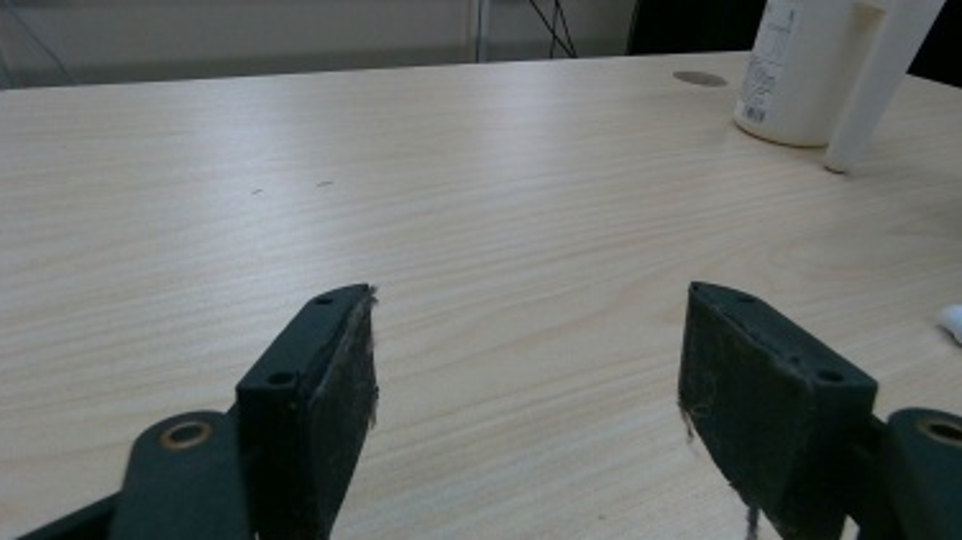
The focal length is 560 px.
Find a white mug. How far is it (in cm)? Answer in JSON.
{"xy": [814, 52], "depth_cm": 33.5}
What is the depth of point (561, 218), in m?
0.27
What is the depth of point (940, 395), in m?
0.19
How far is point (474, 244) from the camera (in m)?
0.24
